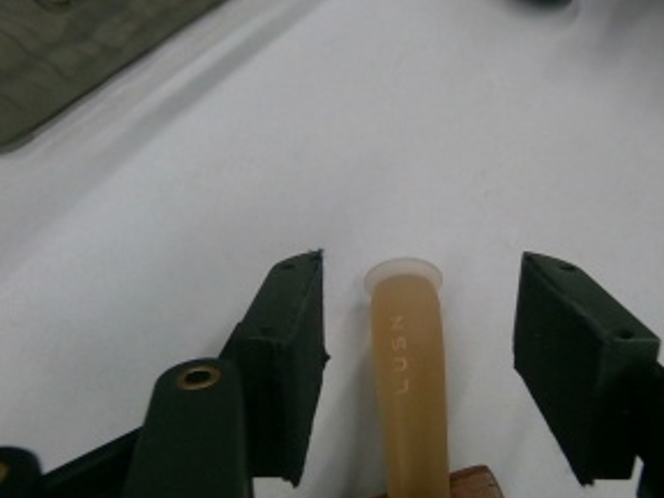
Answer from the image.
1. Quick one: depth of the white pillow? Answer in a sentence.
I can't answer that: there isn't a white pillow in the photo.
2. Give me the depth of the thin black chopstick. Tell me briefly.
There isn't a thin black chopstick in this view.
